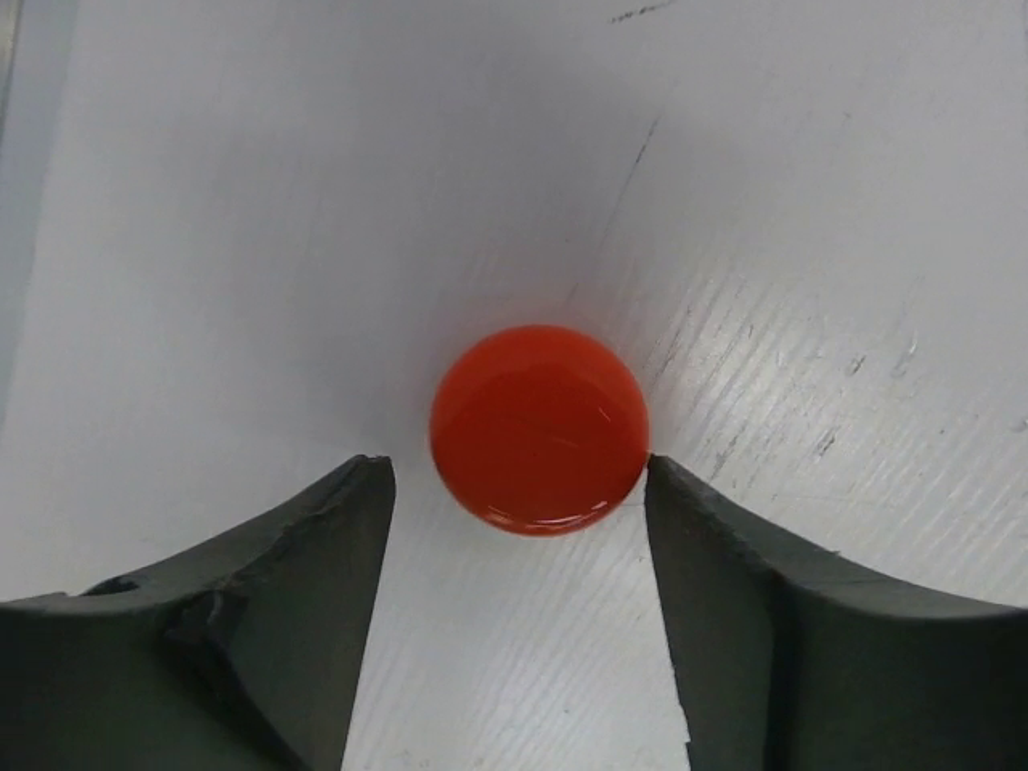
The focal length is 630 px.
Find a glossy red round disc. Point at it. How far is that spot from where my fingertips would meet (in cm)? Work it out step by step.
Where the fingertips would meet: at (515, 468), depth: about 14.9 cm
Glossy red round disc: at (540, 424), depth: about 13.0 cm
Forward = object depth - fingertip depth = 13.0 - 14.9 = -1.9 cm
Right of the fingertips: about 0.5 cm
Down from the fingertips: about -1.1 cm
Straight-line distance = sqrt(forward^2 + right^2 + down^2) = sqrt((-1.9)^2 + 0.5^2 + (-1.1)^2) = 2.3 cm
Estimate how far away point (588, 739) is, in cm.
18.9
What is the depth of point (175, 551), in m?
0.170
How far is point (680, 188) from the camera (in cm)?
13.4
